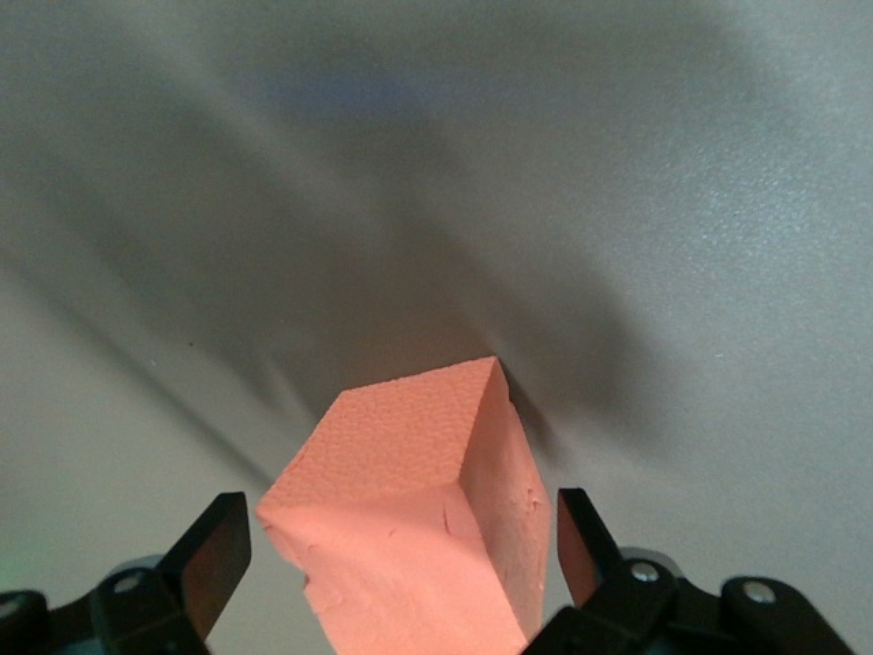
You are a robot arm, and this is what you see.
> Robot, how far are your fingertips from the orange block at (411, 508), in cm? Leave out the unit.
4.5
